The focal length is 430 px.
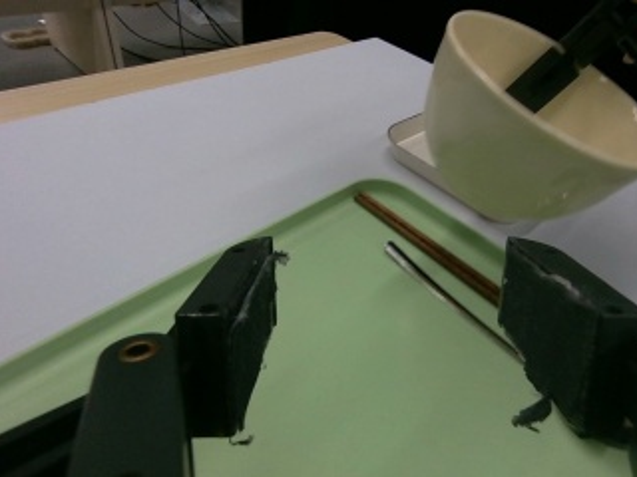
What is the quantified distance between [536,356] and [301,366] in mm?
165

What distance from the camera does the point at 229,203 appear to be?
32.4cm

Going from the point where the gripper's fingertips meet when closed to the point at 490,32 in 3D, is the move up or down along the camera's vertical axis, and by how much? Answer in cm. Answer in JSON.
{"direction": "up", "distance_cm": 13.2}

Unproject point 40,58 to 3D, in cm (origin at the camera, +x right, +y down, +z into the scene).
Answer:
(-106.5, -69.5, 174.7)

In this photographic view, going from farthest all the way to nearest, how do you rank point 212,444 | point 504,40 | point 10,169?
1. point 10,169
2. point 504,40
3. point 212,444

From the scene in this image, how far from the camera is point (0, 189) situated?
307 millimetres

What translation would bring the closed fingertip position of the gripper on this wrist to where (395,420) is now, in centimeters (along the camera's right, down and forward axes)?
(2.0, 8.5, 10.4)

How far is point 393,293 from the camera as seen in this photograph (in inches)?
10.87

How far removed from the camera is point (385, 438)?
0.687 feet

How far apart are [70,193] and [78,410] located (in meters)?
0.284

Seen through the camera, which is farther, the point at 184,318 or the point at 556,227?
the point at 556,227

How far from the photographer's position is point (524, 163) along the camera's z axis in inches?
8.10

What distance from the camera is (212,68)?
512 mm

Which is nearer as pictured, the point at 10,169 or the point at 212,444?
the point at 212,444

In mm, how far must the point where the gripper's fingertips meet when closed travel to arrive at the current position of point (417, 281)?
180

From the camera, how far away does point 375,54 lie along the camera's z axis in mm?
565

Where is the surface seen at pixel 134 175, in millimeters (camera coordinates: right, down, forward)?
(-136, -47, 333)

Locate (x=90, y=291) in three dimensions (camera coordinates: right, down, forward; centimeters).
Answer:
(-12.9, 3.0, 25.7)

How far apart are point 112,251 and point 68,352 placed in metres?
0.074

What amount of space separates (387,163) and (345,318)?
17.9cm

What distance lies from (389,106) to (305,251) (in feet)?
0.808

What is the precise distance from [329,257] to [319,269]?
0.013m

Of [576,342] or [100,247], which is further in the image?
[100,247]

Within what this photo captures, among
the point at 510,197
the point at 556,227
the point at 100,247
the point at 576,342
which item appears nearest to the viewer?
the point at 576,342

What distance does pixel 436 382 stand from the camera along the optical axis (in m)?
0.234

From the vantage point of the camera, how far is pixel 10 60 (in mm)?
1705

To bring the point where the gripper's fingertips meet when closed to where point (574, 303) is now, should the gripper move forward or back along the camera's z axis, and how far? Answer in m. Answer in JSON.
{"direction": "back", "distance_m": 0.040}
